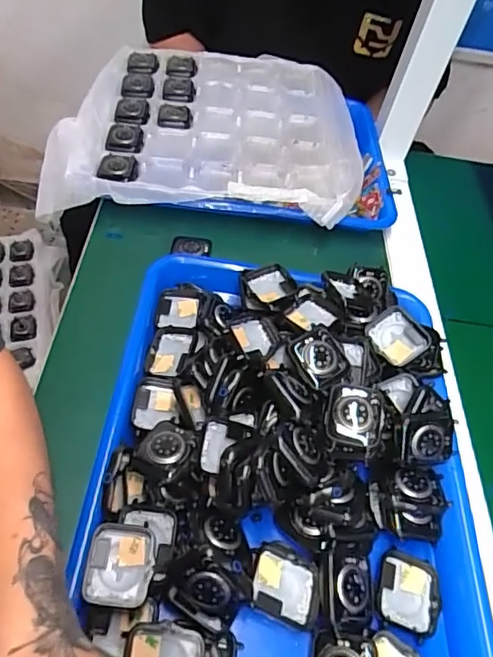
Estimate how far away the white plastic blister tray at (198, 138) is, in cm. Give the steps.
Edge pixels: (45, 142), (360, 152)
Physical size ≈ 36.6 cm
Size in the image = √((360 − 45)² + (152 − 142)²) = 315 px
Focal length ≈ 530 px
Depth = focal length × physical size / size in the image = 530 × 36.6 / 315 = 61.6 cm
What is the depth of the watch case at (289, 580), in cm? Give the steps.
Edge pixels: (285, 546), (285, 622)
Physical size ≈ 4.6 cm
Size in the image = 622 − 546 = 76 px
Depth = focal length × physical size / size in the image = 530 × 4.6 / 76 = 32.1 cm
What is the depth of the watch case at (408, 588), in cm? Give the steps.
Edge pixels: (408, 555), (408, 631)
Physical size ≈ 4.8 cm
Size in the image = 631 − 555 = 76 px
Depth = focal length × physical size / size in the image = 530 × 4.8 / 76 = 33.5 cm
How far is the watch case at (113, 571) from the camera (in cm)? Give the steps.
Edge pixels: (117, 523), (117, 608)
Physical size ≈ 4.9 cm
Size in the image = 608 − 523 = 85 px
Depth = focal length × physical size / size in the image = 530 × 4.9 / 85 = 30.6 cm
